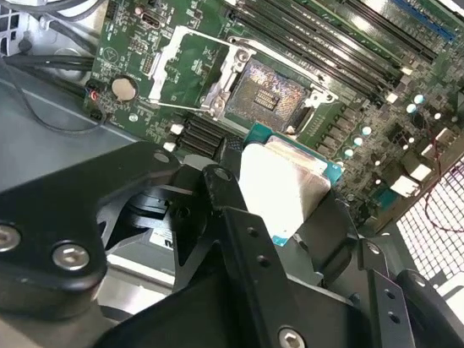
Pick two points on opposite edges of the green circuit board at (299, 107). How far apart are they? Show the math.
Real span ≈ 31.5 cm
Endpoints: (104, 107), (456, 107)
Apparent span = 456 - 104 = 352 px
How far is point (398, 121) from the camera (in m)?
0.30
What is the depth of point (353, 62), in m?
0.27
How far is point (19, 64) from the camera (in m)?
0.28
